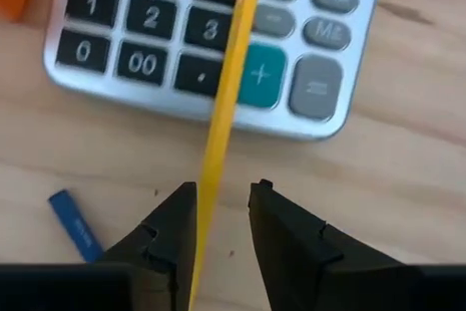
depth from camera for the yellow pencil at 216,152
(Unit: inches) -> Approx. 4.4 in.
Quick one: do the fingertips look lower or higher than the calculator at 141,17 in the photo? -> Lower.
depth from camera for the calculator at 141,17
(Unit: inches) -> Approx. 4.7 in.
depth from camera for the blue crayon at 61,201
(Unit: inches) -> Approx. 5.0 in.
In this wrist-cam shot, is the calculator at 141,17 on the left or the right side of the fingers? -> Left.
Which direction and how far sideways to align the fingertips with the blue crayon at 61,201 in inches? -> 2.5 in to the left.
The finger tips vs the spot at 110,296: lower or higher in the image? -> Higher.
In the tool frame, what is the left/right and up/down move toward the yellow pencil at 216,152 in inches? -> 0.1 in to the left and 0.5 in up.
